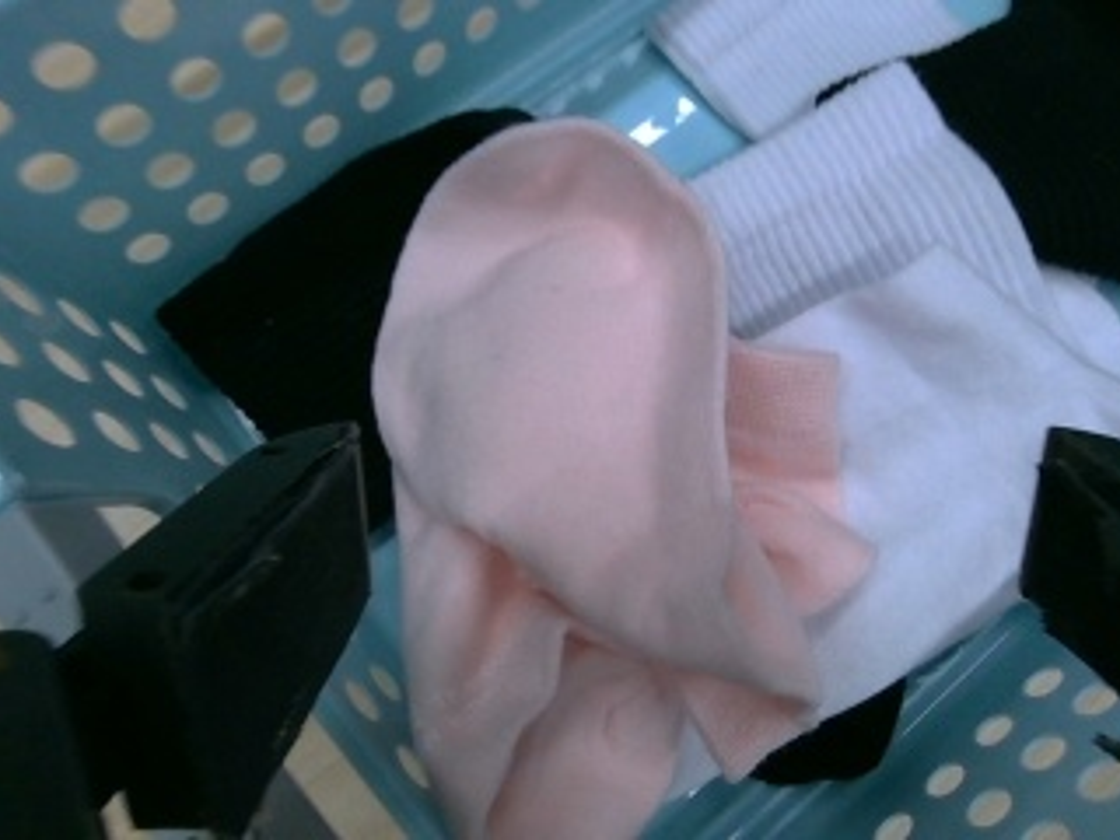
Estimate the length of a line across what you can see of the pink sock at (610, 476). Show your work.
Physical size ≈ 9.2 cm
Opposite edges: (396, 502), (837, 450)
Size in the image = √((837 - 396)² + (502 - 450)²) = 444 px
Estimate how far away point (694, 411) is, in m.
0.14
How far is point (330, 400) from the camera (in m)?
0.17
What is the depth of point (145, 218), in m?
0.15
